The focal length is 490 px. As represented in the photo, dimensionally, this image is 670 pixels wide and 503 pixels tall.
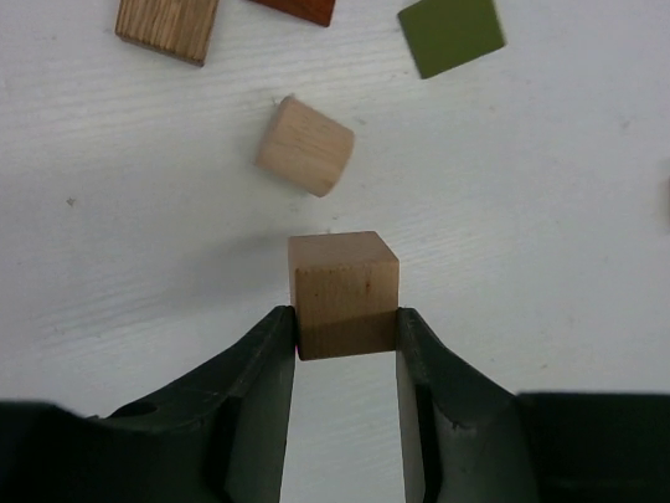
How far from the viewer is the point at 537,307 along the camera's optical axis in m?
0.246

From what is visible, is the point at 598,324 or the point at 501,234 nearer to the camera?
the point at 501,234

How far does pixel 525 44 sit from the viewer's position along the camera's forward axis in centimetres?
21.4

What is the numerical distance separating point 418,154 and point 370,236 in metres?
0.069

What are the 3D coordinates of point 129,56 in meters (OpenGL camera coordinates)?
(-0.074, 0.071, -0.181)

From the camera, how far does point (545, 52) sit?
8.55 inches

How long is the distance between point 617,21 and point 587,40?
1.9 cm

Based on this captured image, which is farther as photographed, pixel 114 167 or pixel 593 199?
pixel 593 199

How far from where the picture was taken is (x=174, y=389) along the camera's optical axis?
0.086 meters

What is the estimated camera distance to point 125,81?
0.182m

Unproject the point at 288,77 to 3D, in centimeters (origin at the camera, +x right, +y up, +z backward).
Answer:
(-1.8, 6.9, -19.5)

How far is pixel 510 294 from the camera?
9.46 inches

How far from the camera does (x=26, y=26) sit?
172mm

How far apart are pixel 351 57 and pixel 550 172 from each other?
11.1cm

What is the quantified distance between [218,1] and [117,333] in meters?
0.135

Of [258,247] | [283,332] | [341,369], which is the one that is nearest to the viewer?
[283,332]

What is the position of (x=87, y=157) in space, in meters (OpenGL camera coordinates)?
(-0.091, 0.035, -0.185)

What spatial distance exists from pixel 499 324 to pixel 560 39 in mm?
140

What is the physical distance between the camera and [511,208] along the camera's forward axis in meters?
0.230

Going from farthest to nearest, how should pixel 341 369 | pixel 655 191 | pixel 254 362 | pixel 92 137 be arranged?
pixel 655 191, pixel 341 369, pixel 92 137, pixel 254 362

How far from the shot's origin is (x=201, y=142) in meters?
0.192

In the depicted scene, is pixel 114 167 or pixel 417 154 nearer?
pixel 114 167

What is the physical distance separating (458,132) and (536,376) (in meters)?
0.139
